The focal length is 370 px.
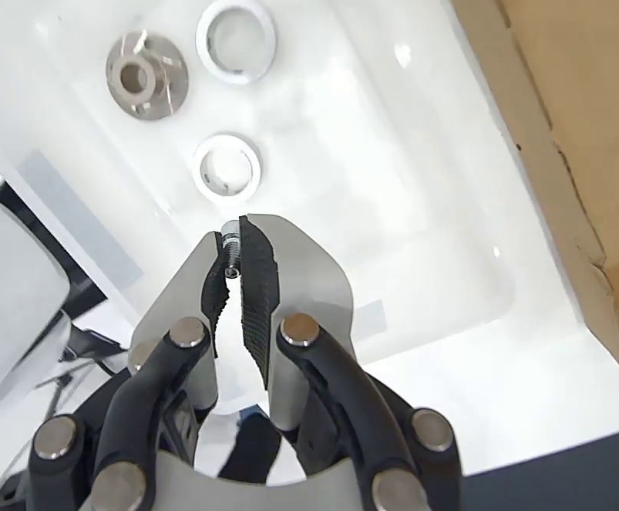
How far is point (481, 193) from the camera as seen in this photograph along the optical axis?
0.859ft

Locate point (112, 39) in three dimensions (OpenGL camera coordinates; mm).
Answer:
(-131, 142, -223)

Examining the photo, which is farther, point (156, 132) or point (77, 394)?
point (77, 394)

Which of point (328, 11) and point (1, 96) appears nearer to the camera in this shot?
point (328, 11)

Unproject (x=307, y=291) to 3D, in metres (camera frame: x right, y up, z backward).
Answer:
(-0.002, -0.010, -0.099)

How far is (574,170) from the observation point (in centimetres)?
24.8

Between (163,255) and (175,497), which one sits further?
(163,255)

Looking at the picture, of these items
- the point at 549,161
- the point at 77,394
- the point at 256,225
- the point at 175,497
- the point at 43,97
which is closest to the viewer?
the point at 175,497

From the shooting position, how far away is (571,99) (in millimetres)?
229

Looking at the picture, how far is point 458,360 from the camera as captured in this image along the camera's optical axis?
0.331m

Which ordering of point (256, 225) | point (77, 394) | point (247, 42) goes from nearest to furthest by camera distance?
point (256, 225) → point (247, 42) → point (77, 394)

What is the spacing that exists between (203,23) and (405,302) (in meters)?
0.244

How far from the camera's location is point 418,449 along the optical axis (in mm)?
72

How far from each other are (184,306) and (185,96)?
0.635 ft

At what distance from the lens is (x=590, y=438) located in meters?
0.361

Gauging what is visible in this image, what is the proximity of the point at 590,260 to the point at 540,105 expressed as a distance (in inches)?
4.04

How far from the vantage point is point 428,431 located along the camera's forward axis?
75mm

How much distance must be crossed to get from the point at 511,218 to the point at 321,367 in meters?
0.238

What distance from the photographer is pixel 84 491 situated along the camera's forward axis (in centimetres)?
6.1

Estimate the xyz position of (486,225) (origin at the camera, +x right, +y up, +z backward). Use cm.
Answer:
(12.2, 2.0, -27.3)

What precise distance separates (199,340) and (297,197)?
197 millimetres

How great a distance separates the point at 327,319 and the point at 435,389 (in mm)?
292

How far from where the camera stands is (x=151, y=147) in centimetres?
25.7
